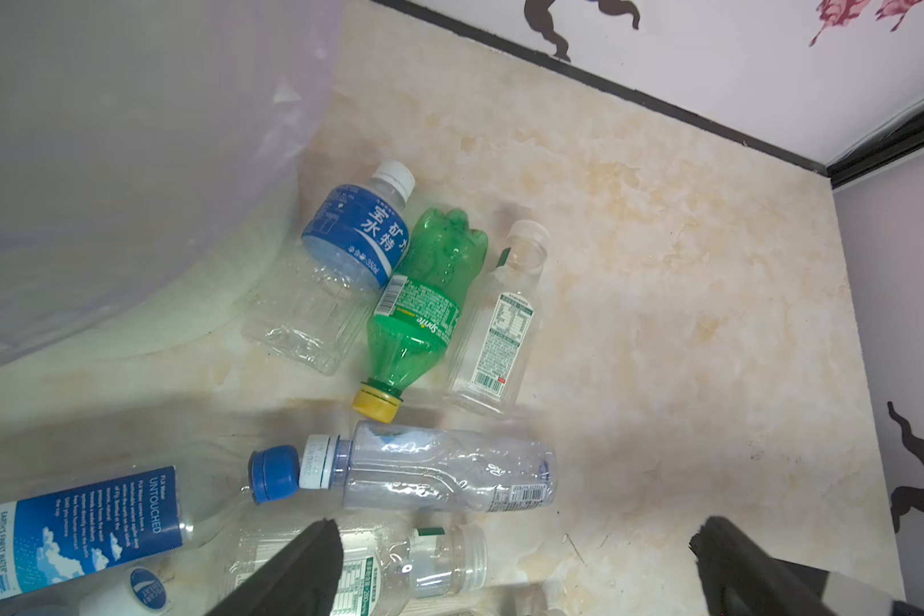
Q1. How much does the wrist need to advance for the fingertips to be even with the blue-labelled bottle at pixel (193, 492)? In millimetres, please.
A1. Approx. 91 mm.

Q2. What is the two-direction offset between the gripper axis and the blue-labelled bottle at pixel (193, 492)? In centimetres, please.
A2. Left 17.7 cm and down 8.4 cm.

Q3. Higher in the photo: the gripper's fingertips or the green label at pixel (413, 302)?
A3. The green label at pixel (413, 302).

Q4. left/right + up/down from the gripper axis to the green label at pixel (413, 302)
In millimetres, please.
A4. Left 70 mm and down 20 mm.

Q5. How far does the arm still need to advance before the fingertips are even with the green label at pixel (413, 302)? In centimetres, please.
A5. Approx. 18.9 cm.

